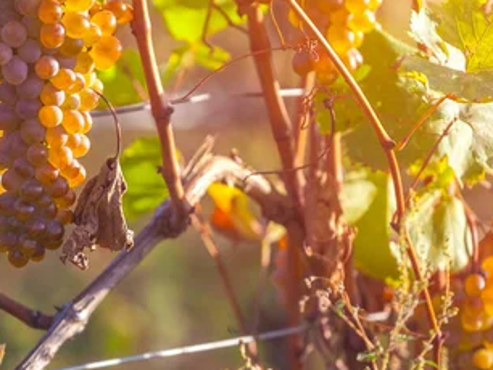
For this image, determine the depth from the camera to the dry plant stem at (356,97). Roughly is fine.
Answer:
The depth is 40 inches.
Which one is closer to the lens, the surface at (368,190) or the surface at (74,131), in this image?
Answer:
The surface at (74,131) is closer to the camera.
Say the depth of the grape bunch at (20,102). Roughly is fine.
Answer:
Somewhere near 37 inches.
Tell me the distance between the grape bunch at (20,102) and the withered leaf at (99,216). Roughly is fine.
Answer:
I get 3 inches.
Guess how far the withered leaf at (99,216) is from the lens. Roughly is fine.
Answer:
About 38 inches.
